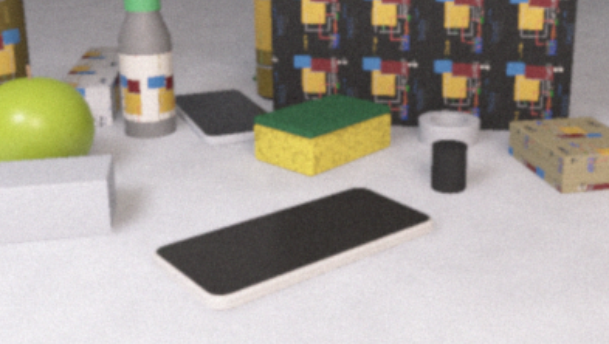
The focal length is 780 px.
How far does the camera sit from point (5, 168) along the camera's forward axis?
0.51 m

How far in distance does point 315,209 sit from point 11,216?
0.18m

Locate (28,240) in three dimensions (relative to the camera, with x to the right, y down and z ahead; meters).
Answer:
(-0.165, 0.040, 0.494)

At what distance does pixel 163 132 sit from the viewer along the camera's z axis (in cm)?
68.7

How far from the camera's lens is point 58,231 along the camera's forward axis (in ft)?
1.62

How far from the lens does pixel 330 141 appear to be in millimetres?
591

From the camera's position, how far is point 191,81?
34.69 inches

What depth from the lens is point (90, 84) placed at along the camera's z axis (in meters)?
0.72

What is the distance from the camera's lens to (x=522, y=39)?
65.4cm

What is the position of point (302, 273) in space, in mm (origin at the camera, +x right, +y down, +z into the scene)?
(0, 54, 432)

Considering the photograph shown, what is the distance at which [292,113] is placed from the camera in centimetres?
61.9
